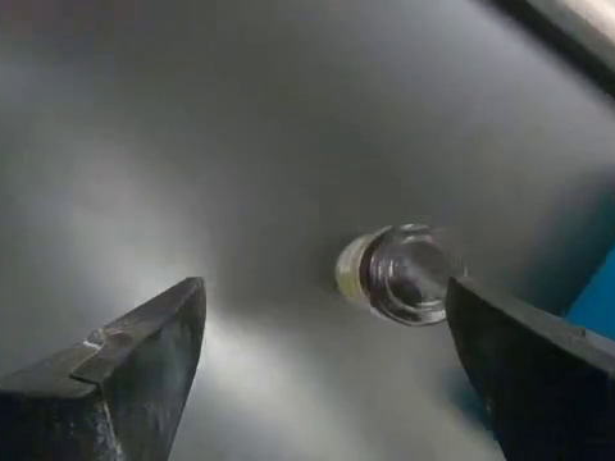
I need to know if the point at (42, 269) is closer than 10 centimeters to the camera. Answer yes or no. No
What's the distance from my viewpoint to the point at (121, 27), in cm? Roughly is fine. 29 centimeters
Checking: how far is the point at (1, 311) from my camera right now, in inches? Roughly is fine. 10 inches
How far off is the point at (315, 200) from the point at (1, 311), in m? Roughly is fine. 0.22 meters
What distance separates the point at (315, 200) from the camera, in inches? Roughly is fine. 11 inches
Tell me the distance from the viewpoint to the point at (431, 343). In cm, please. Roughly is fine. 28 centimeters
